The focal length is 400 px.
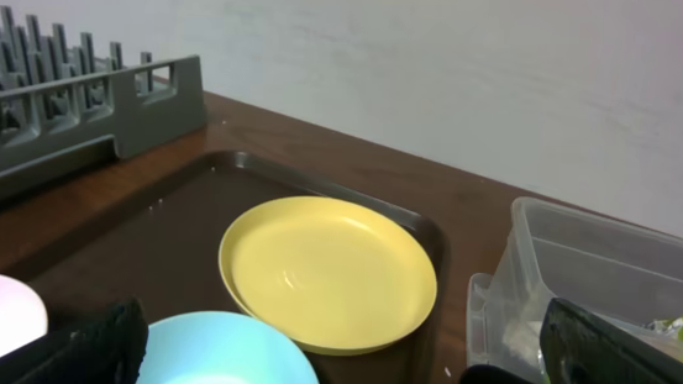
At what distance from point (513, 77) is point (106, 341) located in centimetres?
55.7

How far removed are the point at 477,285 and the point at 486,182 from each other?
25.1cm

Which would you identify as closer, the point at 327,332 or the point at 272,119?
the point at 327,332

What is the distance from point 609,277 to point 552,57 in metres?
0.297

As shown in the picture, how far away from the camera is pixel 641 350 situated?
2.65 inches

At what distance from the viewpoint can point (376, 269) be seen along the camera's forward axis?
0.366 meters

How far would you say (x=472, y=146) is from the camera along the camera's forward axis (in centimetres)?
58.6

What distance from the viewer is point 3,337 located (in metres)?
0.224

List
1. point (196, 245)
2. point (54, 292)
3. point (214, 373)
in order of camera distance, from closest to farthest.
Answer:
point (214, 373), point (54, 292), point (196, 245)

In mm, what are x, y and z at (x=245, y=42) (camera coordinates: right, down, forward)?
(-153, -237, 629)

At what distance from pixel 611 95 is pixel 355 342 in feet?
1.491

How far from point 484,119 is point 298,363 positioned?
45.3 centimetres

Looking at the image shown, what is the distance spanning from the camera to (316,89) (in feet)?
2.050

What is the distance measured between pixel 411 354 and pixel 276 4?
51.6 centimetres

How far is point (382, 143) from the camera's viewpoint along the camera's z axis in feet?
2.062

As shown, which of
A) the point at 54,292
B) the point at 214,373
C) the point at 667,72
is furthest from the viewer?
the point at 667,72

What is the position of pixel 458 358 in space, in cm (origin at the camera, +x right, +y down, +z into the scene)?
(8.9, 12.7, 30.6)

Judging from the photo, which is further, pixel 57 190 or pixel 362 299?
pixel 57 190

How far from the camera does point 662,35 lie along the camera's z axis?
1.509ft

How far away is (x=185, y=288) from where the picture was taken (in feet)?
1.023

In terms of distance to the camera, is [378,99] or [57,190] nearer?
[57,190]

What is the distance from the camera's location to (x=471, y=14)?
51.3 centimetres

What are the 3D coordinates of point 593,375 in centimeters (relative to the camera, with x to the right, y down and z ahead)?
(4.6, 3.4, 7.3)
